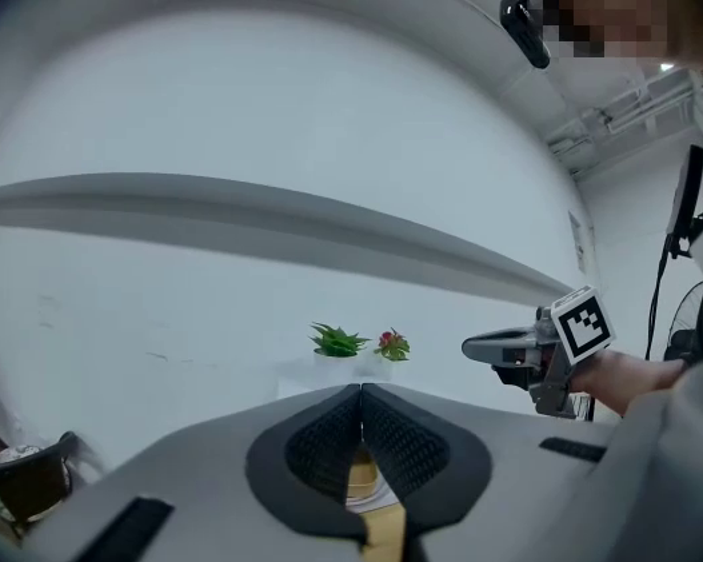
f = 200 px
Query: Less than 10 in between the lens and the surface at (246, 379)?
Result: No.
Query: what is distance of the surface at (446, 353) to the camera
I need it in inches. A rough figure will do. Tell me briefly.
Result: Roughly 30 in from the viewpoint.
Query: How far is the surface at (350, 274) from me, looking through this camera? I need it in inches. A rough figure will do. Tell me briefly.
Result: 27 in or so.
